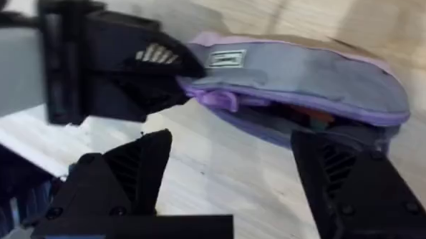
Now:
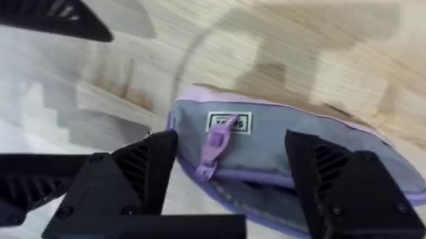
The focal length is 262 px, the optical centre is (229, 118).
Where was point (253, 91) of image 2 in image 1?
[260, 32]
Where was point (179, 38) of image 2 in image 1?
out of view
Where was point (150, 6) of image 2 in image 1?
out of view
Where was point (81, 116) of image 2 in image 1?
hidden
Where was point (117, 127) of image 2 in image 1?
hidden
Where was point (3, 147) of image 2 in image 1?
hidden
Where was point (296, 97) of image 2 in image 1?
[300, 34]
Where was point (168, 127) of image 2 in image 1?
hidden
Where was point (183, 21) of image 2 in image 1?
out of view
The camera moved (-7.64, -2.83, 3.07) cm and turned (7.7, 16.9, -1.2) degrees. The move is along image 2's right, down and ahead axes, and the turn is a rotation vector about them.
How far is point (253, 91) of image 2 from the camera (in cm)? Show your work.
Same point in image 1: (260, 32)
Lens distortion: small
Without the rotation = (260, 32) rotated by (-7.7, -16.9, 1.2) degrees = (184, 69)
Shift in x = 184 - 253 = -69 px
Pixels from centre = 184 - 229 = -45 px
Depth = (focal length * move right - pixels from centre * move ahead) / shift = (262 * (-7.64) - (-45) * 3.07) / (-69) = (-2001.68 - (-138.15)) / (-69) = -1863.53 / (-69) = 27.0 cm
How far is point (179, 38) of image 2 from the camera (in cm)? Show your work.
Same point in image 1: out of view, so can't triangulate
Estimated depth ~ 26.6 cm
